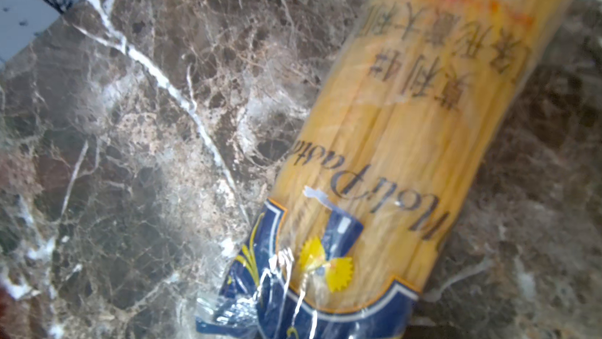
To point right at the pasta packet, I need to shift 0.2 centimetres right and 4.1 centimetres up.
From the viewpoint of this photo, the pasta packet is 6.8 centimetres away.
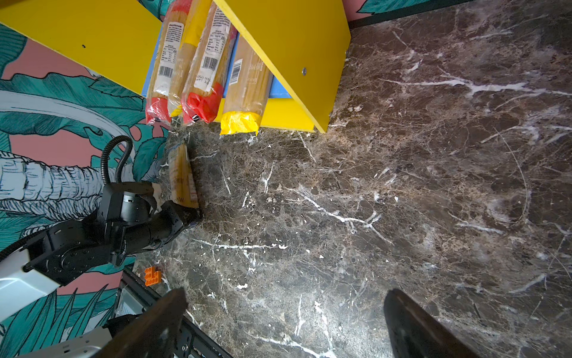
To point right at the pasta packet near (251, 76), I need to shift 5.2 centimetres left and 8.8 centimetres up.
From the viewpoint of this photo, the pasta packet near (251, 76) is 30.7 centimetres away.
